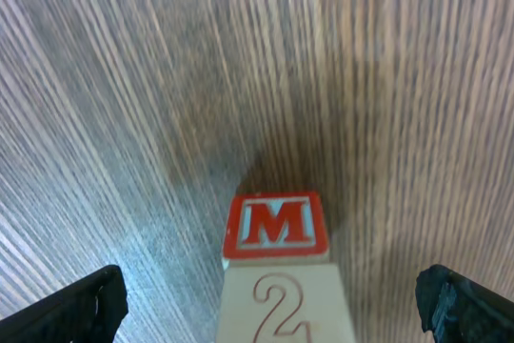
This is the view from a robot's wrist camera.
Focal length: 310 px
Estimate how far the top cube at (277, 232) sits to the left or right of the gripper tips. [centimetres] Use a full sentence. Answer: Seen from the wrist camera, the top cube at (277, 232) is offset from the fingertips by 0.1 cm to the right.
